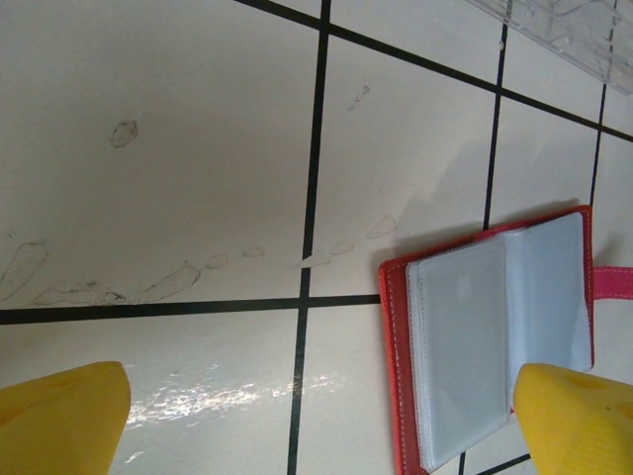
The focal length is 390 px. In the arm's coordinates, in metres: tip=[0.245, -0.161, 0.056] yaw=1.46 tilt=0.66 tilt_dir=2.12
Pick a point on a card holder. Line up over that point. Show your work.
Card holder: at (495, 337)
Going straight down, the gripper lands at: (246, 330)
Gap right in the image ≈ 0.121 m
Gap up in the image ≈ -0.020 m
Image right, in the arm's axes = (cos(yaw), sin(yaw)) = (cos(1.46), sin(1.46)) = (0.111, 0.994)
Image up, in the arm's axes = (-sin(yaw), cos(yaw)) = (-0.994, 0.111)
Move = gap right × image right + gap up × image up = 0.121 × (0.111, 0.994) + (-0.020) × (-0.994, 0.111) = (0.033, 0.118) m
Goal = tip + move = (0.245, -0.161) + (0.033, 0.118) = (0.278, -0.043) m
Distance to move = √(0.033² + 0.118²) = 0.123 m
Lined up to begin with (within 0.02 m)? 0.123 ≥ 0.02, so no
